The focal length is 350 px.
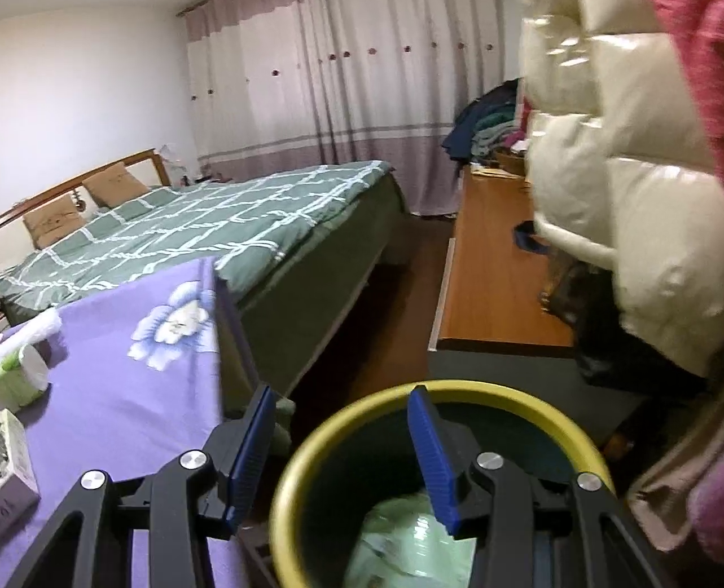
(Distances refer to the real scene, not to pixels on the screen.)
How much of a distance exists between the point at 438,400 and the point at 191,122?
3.68 m

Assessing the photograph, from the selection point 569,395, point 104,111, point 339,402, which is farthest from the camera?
point 104,111

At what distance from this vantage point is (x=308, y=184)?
1.71m

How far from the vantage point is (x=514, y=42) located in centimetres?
200.4

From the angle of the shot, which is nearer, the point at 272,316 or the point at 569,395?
the point at 569,395

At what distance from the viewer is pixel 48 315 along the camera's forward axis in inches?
11.81

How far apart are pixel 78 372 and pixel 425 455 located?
0.36m

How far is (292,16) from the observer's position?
7.364ft

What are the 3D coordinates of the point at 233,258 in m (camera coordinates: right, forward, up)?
(-0.349, 0.902, 0.100)

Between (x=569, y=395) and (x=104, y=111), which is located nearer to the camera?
(x=569, y=395)

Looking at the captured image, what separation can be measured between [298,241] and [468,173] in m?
1.01

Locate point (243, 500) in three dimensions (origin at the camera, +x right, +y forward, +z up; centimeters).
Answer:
(-2.8, 6.9, -5.0)

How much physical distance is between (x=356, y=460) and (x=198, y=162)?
3.67 m

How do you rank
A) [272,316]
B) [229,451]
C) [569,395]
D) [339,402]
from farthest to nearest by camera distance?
[339,402] → [272,316] → [569,395] → [229,451]

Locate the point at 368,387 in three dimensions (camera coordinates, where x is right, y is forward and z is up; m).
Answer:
(0.026, 1.283, -0.354)

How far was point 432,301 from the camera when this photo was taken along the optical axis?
177.7cm

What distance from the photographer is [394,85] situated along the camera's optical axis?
7.867 ft

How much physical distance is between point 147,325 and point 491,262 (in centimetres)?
68.0

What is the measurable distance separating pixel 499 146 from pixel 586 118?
1703mm

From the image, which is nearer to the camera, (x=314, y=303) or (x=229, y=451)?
(x=229, y=451)

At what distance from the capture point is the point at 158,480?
0.06 metres

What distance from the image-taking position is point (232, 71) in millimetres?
2618

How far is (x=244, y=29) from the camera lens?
2.37m
